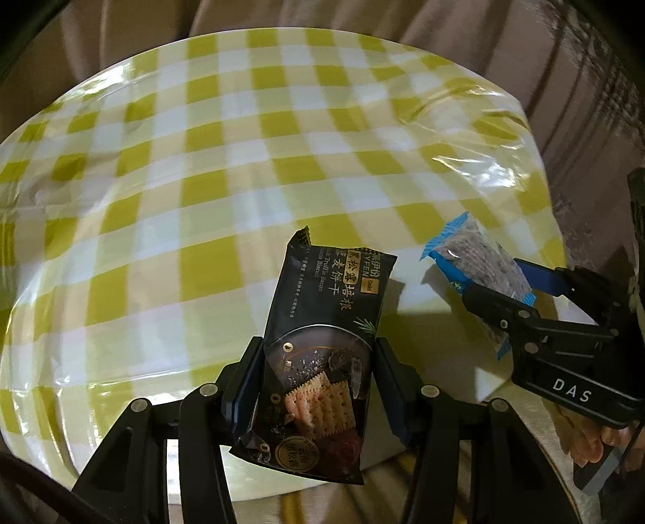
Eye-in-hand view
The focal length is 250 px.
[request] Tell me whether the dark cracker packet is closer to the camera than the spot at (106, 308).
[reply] yes
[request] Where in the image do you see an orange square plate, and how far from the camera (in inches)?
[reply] I don't see any orange square plate in this image.
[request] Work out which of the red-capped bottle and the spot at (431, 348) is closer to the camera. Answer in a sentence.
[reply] I can't see the red-capped bottle here.
